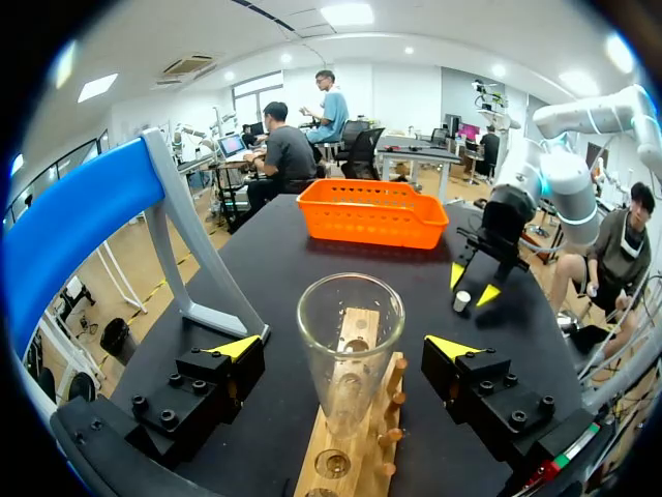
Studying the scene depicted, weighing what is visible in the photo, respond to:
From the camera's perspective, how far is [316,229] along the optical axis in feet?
1.44

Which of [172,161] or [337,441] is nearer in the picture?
[337,441]

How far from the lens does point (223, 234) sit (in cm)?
208.3

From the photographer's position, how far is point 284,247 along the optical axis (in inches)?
17.08

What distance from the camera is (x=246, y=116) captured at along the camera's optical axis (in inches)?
187.07

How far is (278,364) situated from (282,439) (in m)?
0.09

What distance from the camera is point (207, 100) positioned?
371.5 centimetres

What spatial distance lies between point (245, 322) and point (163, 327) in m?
0.18

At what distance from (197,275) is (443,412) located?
1.504 feet

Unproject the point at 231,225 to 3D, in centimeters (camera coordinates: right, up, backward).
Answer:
(-117.9, 36.2, -211.2)

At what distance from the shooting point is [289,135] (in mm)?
1433

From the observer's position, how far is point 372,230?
0.41 m

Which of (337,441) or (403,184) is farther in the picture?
(403,184)

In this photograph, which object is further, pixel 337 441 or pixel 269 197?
pixel 269 197

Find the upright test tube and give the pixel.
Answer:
(349, 312)

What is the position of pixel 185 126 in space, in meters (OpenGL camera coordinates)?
(-1.757, 1.489, -1.657)

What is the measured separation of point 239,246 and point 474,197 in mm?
3468

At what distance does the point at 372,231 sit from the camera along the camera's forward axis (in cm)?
41.4
